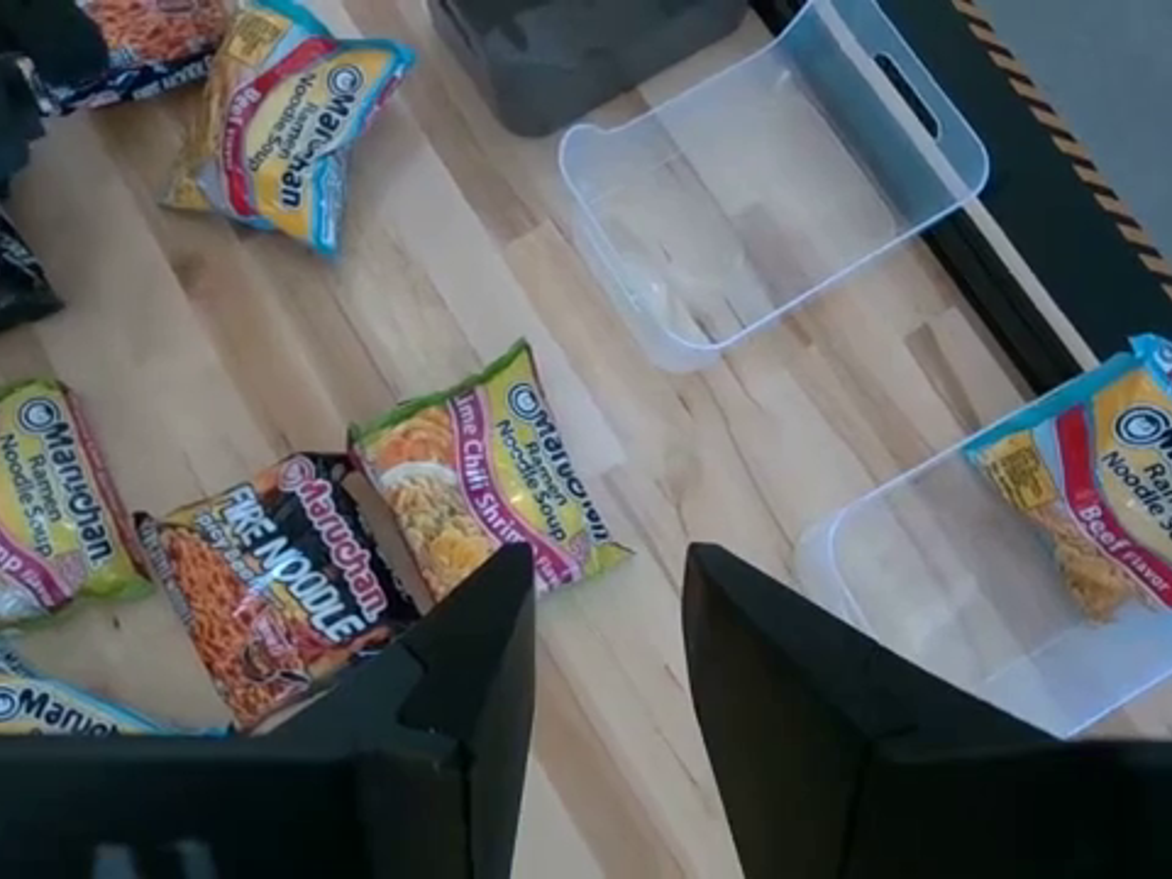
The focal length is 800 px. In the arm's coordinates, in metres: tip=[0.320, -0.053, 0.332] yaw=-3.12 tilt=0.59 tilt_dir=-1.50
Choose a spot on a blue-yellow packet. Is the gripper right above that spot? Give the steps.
Blue-yellow packet: at (20, 704)
Spot straight below the gripper: (579, 621)
Offset right in the picture ≈ -0.286 m
Offset up in the picture ≈ -0.045 m
Picture right, in the arm's axes = (cos(yaw), sin(yaw)) = (cos(-3.12), sin(-3.12)) = (-1.000, -0.022)
Picture up, in the arm's axes = (-sin(yaw), cos(yaw)) = (0.022, -1.000)
Move = offset right * picture right + offset up * picture up = -0.286 * (-1.000, -0.022) + (-0.045) * (0.022, -1.000) = (0.285, 0.051) m
Target = tip + move = (0.320, -0.053) + (0.285, 0.051) = (0.605, -0.002) m
Distance to move = sqrt(0.285^2 + 0.051^2) = 0.290 m
Lined up (within 0.02 m)? 0.290 >= 0.02, so no
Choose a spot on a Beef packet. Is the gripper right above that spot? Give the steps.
Beef packet: at (274, 577)
Spot straight below the gripper: (579, 621)
Offset right in the picture ≈ -0.155 m
Offset up in the picture ≈ 0.019 m
Picture right, in the arm's axes = (cos(yaw), sin(yaw)) = (cos(-3.12), sin(-3.12)) = (-1.000, -0.022)
Picture up, in the arm's axes = (-sin(yaw), cos(yaw)) = (0.022, -1.000)
Move = offset right * picture right + offset up * picture up = -0.155 * (-1.000, -0.022) + 0.019 * (0.022, -1.000) = (0.155, -0.016) m
Target = tip + move = (0.320, -0.053) + (0.155, -0.016) = (0.475, -0.069) m
Distance to move = sqrt(0.155^2 + (-0.016)^2) = 0.156 m
Lined up (within 0.02 m)? 0.156 >= 0.02, so no
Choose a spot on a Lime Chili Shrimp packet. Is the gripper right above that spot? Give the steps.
Lime Chili Shrimp packet: at (1126, 462)
Spot straight below the gripper: (579, 621)
Offset right in the picture ≈ 0.265 m
Offset up in the picture ≈ 0.073 m
Picture right, in the arm's axes = (cos(yaw), sin(yaw)) = (cos(-3.12), sin(-3.12)) = (-1.000, -0.022)
Picture up, in the arm's axes = (-sin(yaw), cos(yaw)) = (0.022, -1.000)
Move = offset right * picture right + offset up * picture up = 0.265 * (-1.000, -0.022) + 0.073 * (0.022, -1.000) = (-0.263, -0.079) m
Target = tip + move = (0.320, -0.053) + (-0.263, -0.079) = (0.057, -0.132) m
Distance to move = sqrt((-0.263)^2 + (-0.079)^2) = 0.275 m
Lined up (within 0.02 m)? 0.275 >= 0.02, so no
